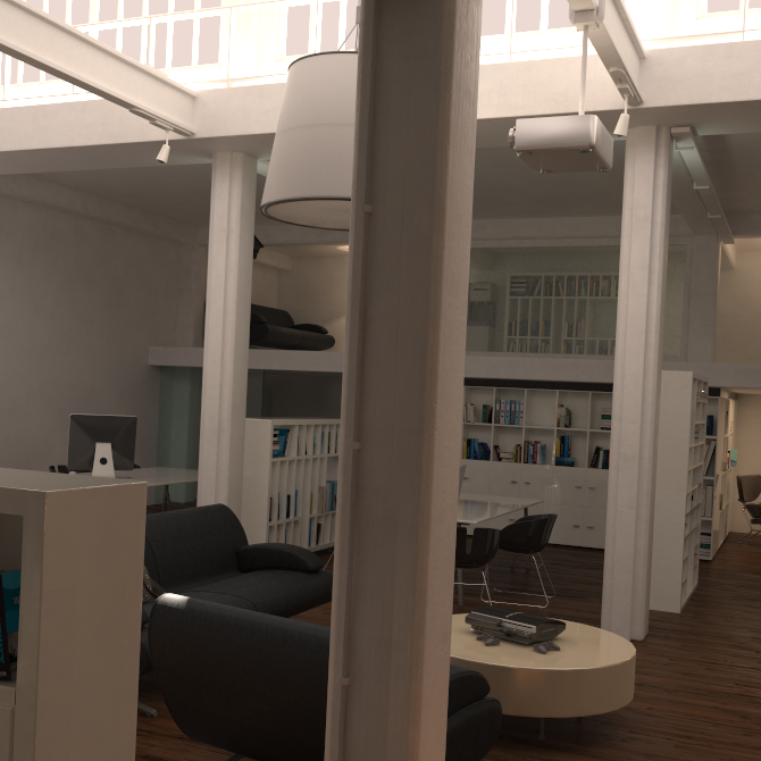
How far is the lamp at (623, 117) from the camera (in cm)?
873.1
